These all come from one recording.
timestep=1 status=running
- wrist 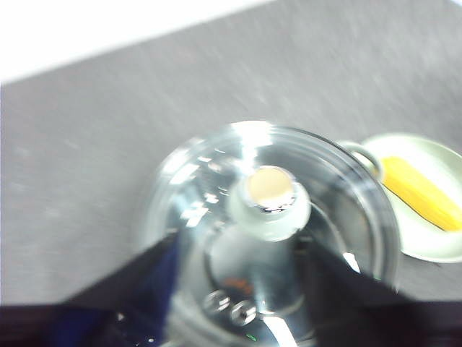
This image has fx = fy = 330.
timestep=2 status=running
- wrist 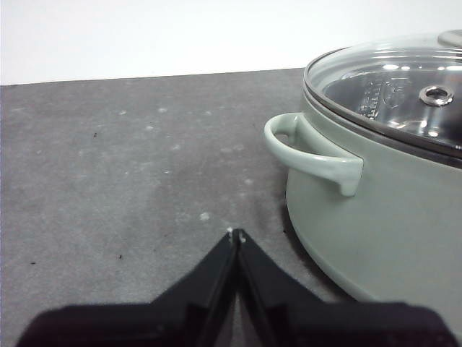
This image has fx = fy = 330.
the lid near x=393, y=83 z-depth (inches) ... 12.8
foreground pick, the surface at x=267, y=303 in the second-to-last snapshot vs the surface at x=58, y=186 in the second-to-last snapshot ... surface at x=267, y=303 in the second-to-last snapshot
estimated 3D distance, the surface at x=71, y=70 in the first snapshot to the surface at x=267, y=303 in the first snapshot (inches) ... 27.0
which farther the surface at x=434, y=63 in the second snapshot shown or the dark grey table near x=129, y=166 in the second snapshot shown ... dark grey table near x=129, y=166 in the second snapshot shown
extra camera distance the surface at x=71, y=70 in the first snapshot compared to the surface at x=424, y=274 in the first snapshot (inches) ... 9.6
